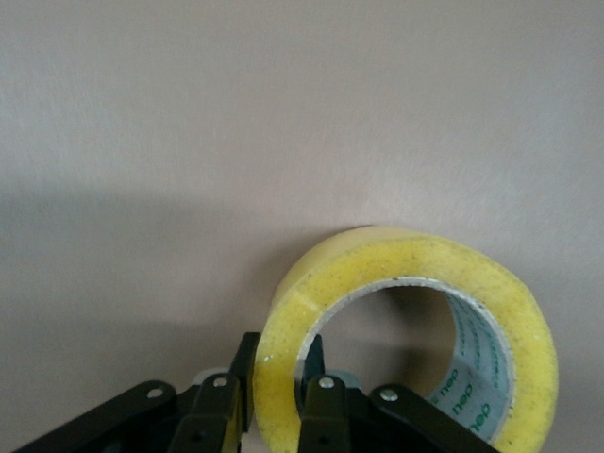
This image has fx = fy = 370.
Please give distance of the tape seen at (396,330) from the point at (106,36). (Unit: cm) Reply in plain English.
Just about 19.0 cm.
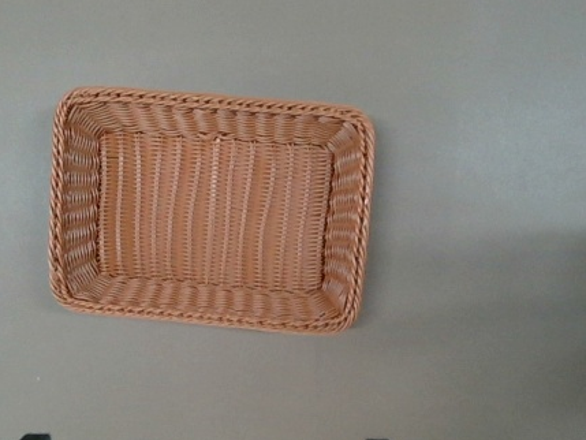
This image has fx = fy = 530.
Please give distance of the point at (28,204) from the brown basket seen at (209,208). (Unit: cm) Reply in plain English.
Just about 22.0 cm.
